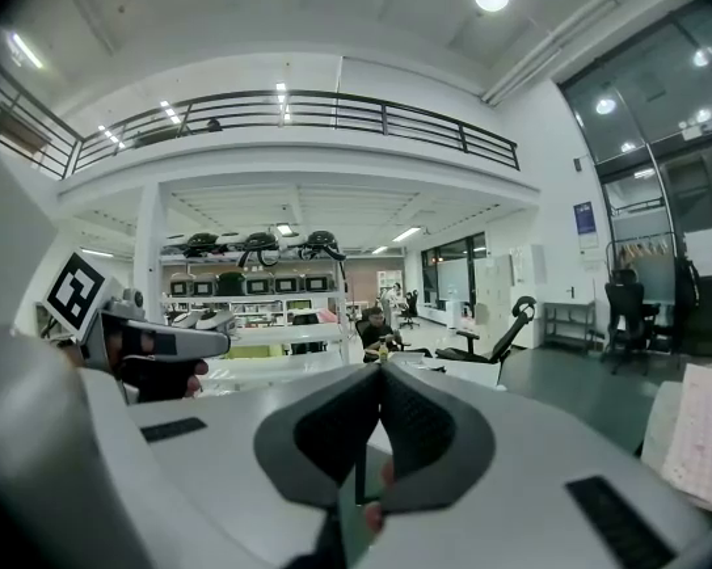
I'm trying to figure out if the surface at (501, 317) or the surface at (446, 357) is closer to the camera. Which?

surface at (446, 357)

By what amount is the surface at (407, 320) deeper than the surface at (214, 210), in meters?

3.00

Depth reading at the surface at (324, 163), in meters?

1.78

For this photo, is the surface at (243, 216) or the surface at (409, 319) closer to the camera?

surface at (243, 216)

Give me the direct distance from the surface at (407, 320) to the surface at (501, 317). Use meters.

3.29

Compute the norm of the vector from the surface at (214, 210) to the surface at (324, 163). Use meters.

2.57

